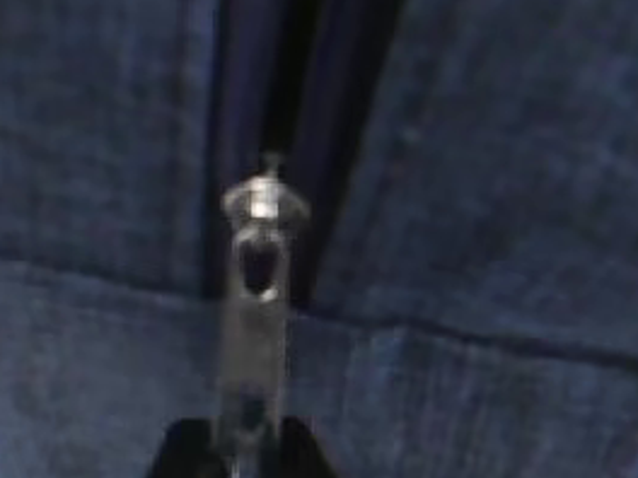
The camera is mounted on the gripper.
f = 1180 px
For this image, determine the depth of point (153, 196). (Unit: centimetres) Format: JSON
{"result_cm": 10.5}
For this image, determine the depth of point (158, 385). (Unit: centimetres) Format: JSON
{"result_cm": 12.6}
For this image, determine the depth of point (564, 150). (Unit: centimetres) Format: JSON
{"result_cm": 8.8}
For this image, determine the depth of point (131, 392). (Unit: centimetres) Format: JSON
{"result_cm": 12.8}
For this image, determine the depth of point (88, 146). (Unit: centimetres) Format: JSON
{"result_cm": 10.3}
For this image, determine the depth of point (636, 51). (Unit: centimetres) Format: JSON
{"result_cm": 8.0}
Find the distance between point (610, 25) and the camera. (Unit: centimetres) Format: JSON
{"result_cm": 7.9}
